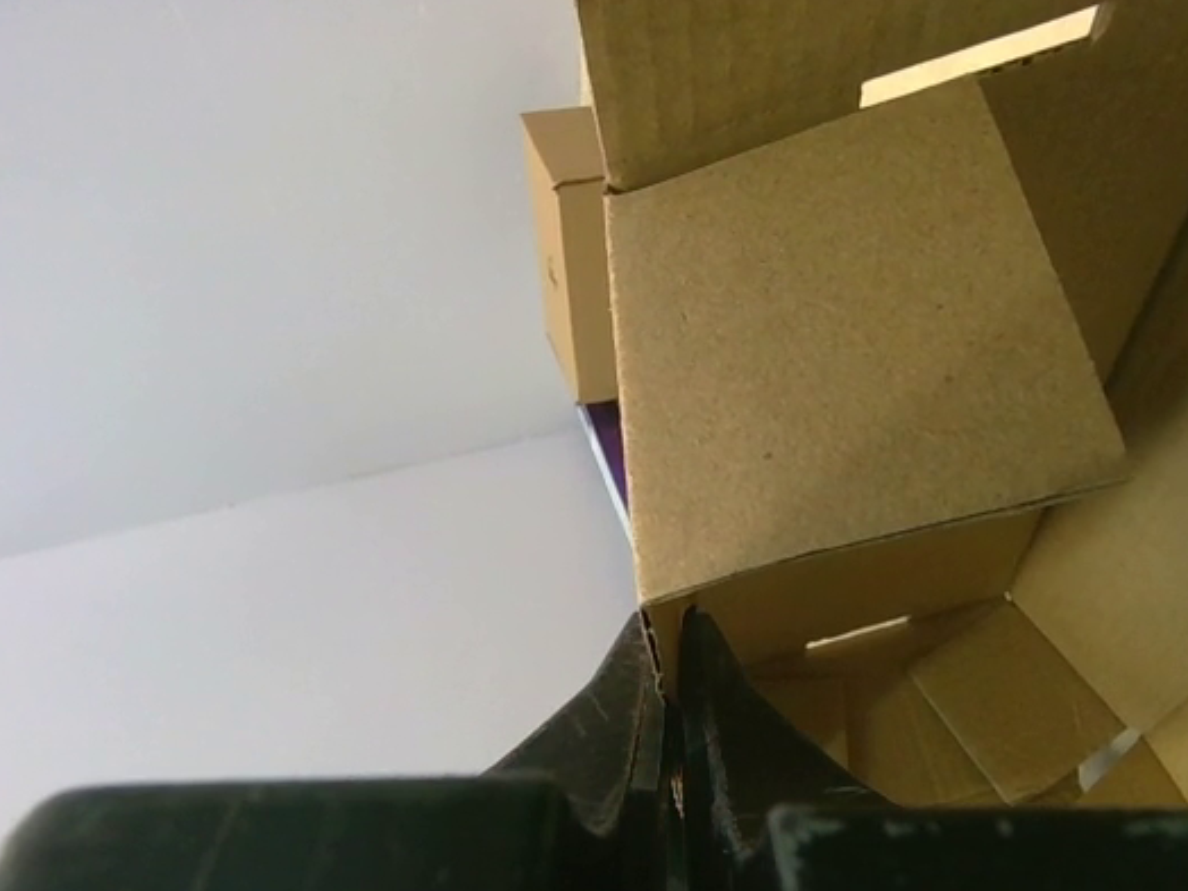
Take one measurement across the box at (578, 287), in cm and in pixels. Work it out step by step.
Actual size ≈ 19.8 cm
Opposite edges: (558, 109), (592, 402)
Apparent size = √((592 − 558)² + (402 − 109)²) = 295 px
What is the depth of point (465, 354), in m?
0.85
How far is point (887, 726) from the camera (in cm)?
23.2
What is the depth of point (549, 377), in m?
0.93
